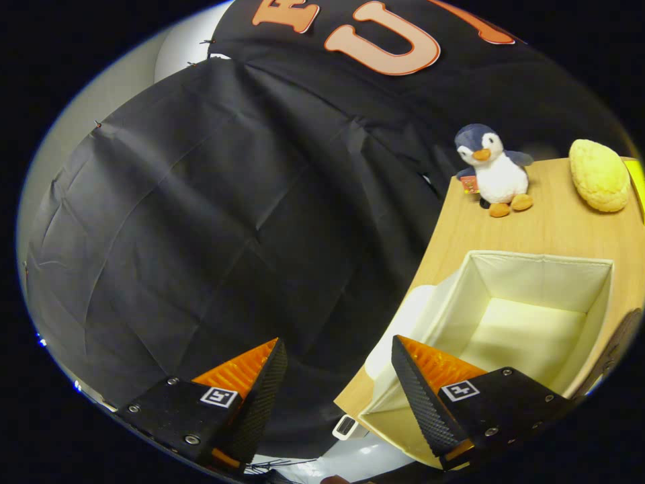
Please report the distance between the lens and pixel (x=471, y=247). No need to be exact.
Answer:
408 mm.
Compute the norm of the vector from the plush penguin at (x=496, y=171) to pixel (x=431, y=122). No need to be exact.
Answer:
398 mm.
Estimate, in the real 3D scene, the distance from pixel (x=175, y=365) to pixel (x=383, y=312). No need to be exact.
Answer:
801 mm.
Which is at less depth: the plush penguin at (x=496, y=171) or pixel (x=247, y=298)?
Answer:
The plush penguin at (x=496, y=171).
